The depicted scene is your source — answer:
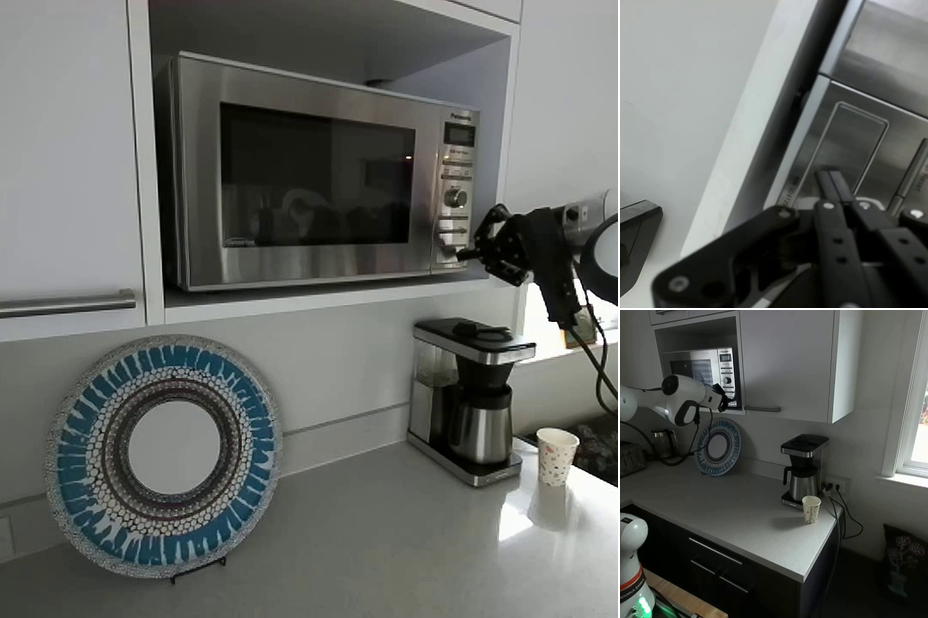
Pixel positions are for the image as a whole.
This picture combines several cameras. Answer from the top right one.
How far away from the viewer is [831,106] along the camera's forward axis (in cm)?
17.6

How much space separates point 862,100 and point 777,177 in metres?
0.065

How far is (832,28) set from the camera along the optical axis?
0.217m

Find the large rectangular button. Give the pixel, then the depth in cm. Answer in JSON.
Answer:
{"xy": [851, 136], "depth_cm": 17.6}

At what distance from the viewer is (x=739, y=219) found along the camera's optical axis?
201 mm

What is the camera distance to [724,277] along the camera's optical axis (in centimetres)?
8.7

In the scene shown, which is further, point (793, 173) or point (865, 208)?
point (793, 173)

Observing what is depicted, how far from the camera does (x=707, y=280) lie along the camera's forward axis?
86 millimetres

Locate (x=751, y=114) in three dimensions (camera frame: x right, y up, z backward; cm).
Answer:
(-1.2, 2.1, -17.2)

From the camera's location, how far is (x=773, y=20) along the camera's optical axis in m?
0.164

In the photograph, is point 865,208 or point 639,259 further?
point 639,259

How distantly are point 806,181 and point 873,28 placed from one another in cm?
9.1

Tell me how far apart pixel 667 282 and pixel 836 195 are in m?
0.079

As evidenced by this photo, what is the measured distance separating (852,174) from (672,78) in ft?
1.519

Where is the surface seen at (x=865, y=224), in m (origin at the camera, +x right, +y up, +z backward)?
(0.032, -0.025, -0.111)

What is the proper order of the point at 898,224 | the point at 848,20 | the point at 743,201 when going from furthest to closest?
the point at 743,201 → the point at 848,20 → the point at 898,224

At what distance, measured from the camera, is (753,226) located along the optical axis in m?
0.110

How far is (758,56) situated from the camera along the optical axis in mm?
168
